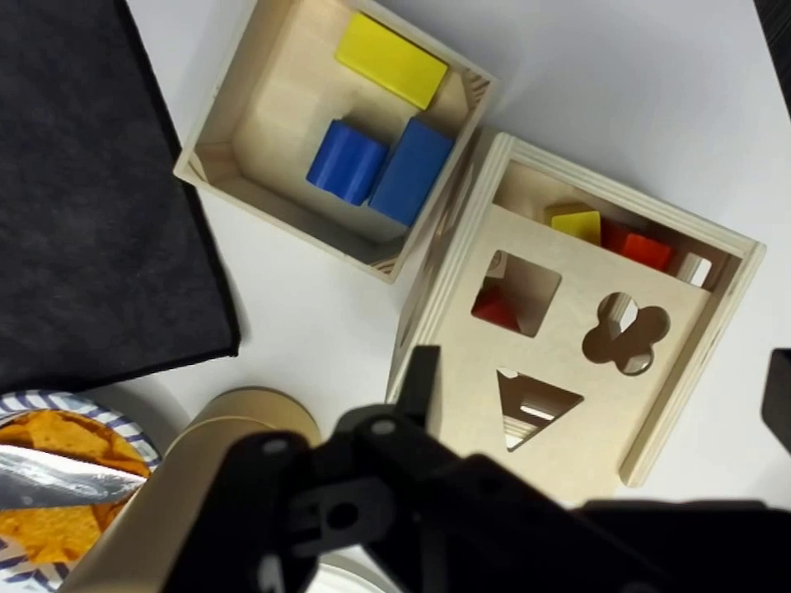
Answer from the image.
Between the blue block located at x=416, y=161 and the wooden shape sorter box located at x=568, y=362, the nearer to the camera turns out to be the wooden shape sorter box.
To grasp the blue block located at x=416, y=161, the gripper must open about 3 centimetres.
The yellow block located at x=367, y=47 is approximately 3 centimetres in width.
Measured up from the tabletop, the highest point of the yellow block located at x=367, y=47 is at 3 centimetres.
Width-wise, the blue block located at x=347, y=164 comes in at 4 centimetres.
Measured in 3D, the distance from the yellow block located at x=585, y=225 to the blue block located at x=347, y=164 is 15 centimetres.
